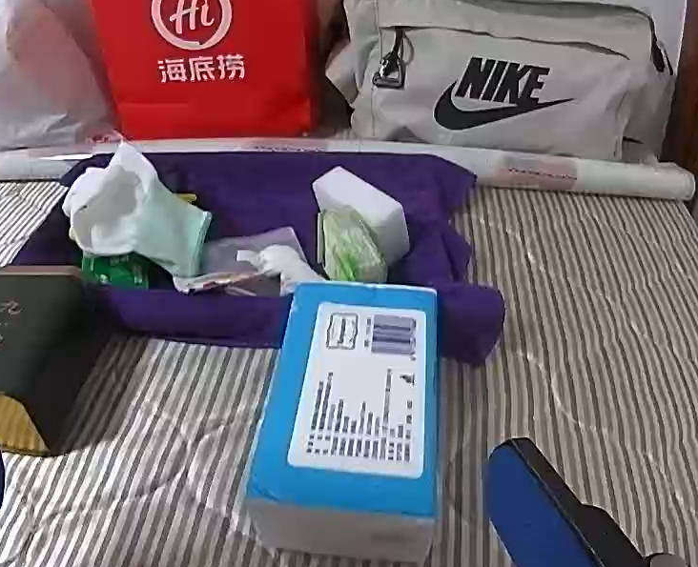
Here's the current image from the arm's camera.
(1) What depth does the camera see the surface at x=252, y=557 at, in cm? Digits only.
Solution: 28.7
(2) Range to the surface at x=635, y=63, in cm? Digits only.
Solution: 53.3
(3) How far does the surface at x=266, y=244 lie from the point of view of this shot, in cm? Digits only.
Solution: 47.7
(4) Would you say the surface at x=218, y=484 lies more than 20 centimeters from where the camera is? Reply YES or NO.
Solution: YES.
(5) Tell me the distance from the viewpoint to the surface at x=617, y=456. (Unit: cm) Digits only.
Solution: 33.8
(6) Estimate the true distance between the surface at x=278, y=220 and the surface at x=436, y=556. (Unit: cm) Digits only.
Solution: 32.0
